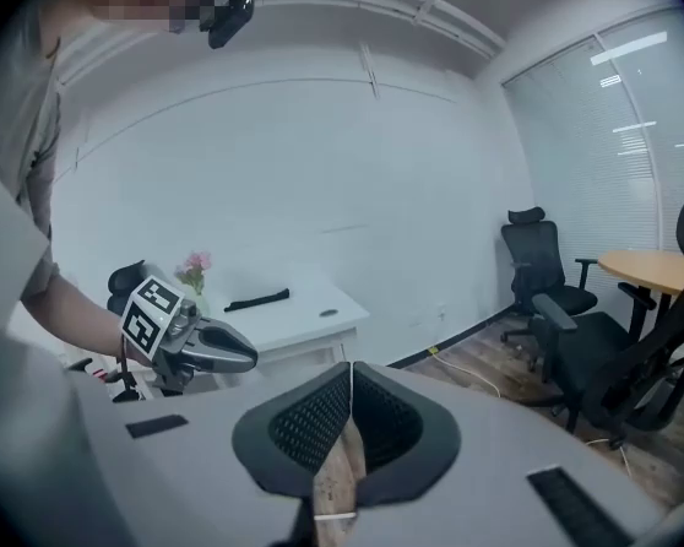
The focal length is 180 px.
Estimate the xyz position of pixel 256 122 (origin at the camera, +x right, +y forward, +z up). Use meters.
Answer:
(-0.526, 0.899, 0.913)

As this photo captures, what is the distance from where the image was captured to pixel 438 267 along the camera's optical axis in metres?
1.283

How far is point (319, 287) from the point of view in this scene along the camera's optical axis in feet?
3.506

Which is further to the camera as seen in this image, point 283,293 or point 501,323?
point 501,323

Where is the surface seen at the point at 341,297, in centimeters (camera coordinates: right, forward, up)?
(-0.3, 78.9, -10.2)

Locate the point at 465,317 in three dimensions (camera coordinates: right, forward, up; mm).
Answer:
(1081, 1416, -383)

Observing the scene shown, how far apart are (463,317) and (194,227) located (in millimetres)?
2076

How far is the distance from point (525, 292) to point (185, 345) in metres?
1.732

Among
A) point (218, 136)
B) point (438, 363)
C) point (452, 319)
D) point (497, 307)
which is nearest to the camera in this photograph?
point (218, 136)

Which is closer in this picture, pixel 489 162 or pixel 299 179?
pixel 299 179

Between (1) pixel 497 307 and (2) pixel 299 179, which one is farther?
(1) pixel 497 307

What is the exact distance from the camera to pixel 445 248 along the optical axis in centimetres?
128.3

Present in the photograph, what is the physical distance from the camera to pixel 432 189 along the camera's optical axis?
1204 mm

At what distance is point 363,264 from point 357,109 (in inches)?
41.68

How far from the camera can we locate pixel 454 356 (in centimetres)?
126.2

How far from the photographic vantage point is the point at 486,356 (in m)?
1.133

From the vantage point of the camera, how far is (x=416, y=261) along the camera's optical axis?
123.3 centimetres

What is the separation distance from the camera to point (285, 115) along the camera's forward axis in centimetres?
93.1

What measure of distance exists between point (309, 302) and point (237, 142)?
3.331 feet

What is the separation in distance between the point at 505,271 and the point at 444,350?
1053mm

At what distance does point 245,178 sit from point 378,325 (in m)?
1.228

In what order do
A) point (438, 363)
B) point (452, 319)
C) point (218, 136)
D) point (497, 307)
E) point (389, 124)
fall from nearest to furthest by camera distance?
point (218, 136) < point (389, 124) < point (438, 363) < point (452, 319) < point (497, 307)

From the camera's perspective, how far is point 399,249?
119.2 centimetres
